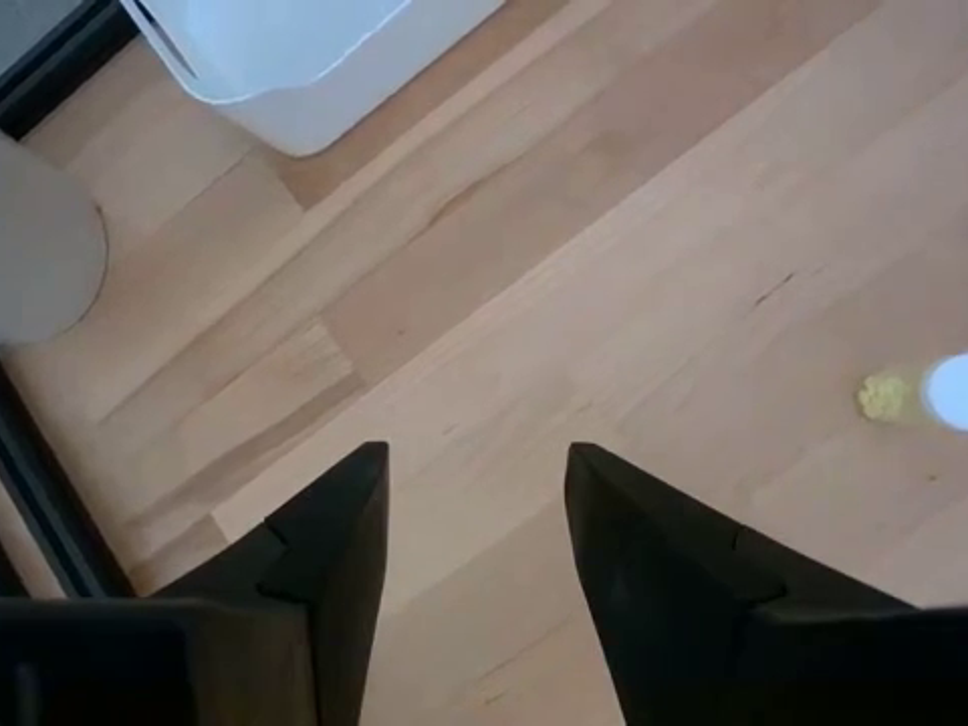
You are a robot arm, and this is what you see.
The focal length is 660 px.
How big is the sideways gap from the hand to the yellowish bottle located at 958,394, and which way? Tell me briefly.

Close to 7.0in to the right.

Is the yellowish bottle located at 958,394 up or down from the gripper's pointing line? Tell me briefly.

Move down.

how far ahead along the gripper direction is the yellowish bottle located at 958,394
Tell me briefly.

Something like 4.3in.

